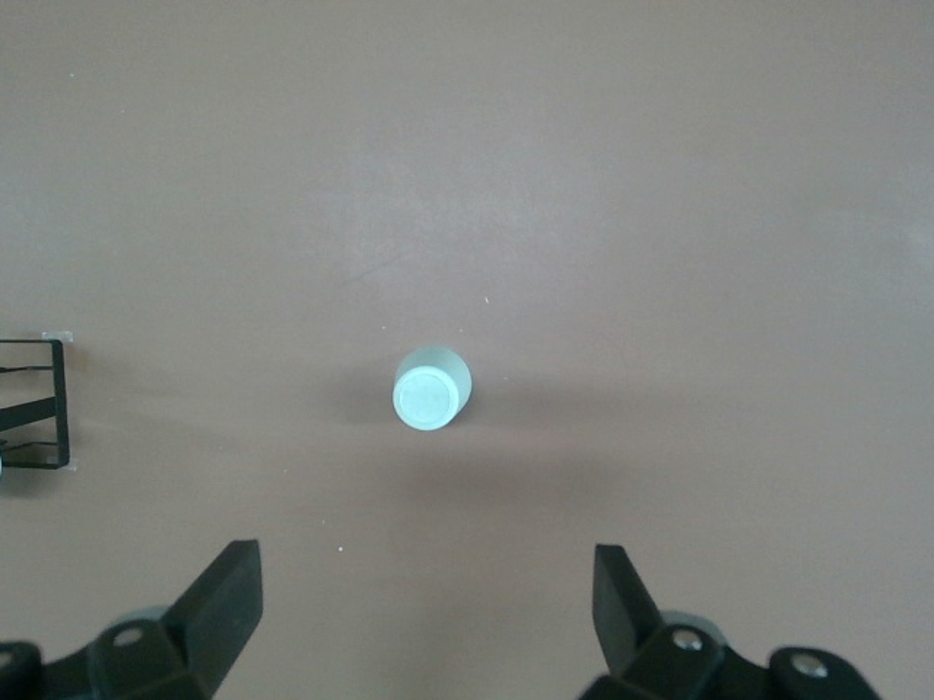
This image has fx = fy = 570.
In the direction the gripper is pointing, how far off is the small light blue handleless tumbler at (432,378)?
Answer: Close to 32.1 centimeters.
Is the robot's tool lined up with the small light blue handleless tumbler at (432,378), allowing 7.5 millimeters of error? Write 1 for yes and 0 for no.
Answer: 0
